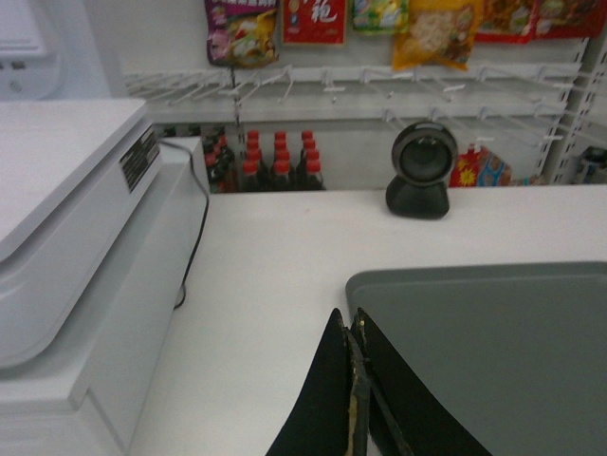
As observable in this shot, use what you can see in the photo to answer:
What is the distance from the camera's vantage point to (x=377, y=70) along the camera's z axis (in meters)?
0.939

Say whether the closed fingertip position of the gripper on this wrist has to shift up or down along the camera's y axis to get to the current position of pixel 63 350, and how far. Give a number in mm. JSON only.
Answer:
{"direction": "down", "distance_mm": 47}

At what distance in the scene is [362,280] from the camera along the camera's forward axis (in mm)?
436

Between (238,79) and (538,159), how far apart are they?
34.31 inches

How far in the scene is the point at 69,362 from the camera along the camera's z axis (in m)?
0.226

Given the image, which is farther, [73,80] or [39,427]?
[73,80]

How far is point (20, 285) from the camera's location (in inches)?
7.82

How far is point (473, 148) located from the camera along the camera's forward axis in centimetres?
103.8

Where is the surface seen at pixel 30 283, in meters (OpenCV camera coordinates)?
(-0.151, 0.025, 0.204)

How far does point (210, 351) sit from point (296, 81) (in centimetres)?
76.6

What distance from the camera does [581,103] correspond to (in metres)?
1.030

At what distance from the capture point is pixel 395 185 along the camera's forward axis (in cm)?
57.4

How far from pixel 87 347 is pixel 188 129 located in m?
0.842

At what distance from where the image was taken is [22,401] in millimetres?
211

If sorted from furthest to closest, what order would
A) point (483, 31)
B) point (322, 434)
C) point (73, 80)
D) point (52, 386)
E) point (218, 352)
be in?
point (483, 31), point (73, 80), point (218, 352), point (52, 386), point (322, 434)

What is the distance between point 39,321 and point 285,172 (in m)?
0.632

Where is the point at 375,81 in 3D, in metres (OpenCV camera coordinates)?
(0.158, -0.390, 0.960)

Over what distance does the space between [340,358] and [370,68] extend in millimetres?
972

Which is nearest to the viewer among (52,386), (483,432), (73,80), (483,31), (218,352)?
(52,386)

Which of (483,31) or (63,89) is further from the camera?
(483,31)

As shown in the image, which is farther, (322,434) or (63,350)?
(63,350)

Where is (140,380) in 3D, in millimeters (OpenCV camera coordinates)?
(-136, 114, 303)

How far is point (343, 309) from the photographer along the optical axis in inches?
16.24

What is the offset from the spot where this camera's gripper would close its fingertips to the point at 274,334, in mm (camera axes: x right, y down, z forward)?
(-46, 76, 284)

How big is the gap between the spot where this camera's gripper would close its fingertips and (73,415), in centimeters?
20.6

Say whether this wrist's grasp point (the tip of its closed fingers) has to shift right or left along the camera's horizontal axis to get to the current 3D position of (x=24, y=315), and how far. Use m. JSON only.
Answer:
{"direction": "left", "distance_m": 0.160}

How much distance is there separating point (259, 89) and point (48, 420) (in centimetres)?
87.6
